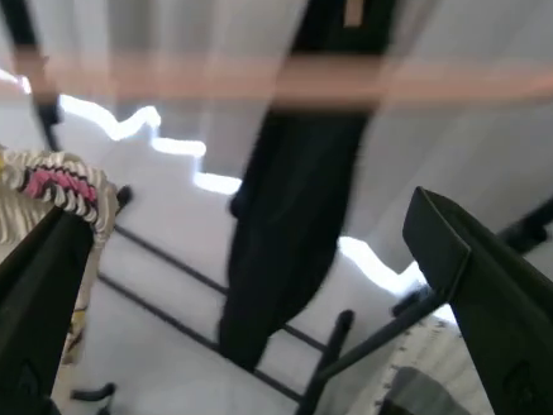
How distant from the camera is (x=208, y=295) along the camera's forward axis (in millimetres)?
1103

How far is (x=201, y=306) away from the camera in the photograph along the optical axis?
1.084 m

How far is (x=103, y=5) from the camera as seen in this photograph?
40.21 inches

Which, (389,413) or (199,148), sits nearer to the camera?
(389,413)

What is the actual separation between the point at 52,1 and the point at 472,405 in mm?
1406

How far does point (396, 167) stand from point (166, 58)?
0.674 m

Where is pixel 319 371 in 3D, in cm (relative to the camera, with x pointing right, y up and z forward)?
(10.6, -41.0, 103.8)

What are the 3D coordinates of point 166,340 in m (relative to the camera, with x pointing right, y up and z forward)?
(-0.279, -0.340, 1.010)

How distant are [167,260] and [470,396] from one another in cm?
76.3

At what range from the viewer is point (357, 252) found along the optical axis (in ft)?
4.080

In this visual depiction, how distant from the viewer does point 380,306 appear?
1.174 m

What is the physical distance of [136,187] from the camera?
1.204 m

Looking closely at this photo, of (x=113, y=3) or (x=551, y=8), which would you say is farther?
(x=113, y=3)

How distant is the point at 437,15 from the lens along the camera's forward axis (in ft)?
2.513

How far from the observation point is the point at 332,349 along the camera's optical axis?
3.531ft

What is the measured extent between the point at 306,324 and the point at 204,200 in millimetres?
465

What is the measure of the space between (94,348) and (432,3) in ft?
3.387

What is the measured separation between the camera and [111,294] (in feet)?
3.390

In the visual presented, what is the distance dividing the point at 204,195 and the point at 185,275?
0.847ft

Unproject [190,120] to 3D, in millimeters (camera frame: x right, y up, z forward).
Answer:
(-260, 262, 1220)

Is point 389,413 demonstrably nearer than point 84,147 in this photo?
Yes
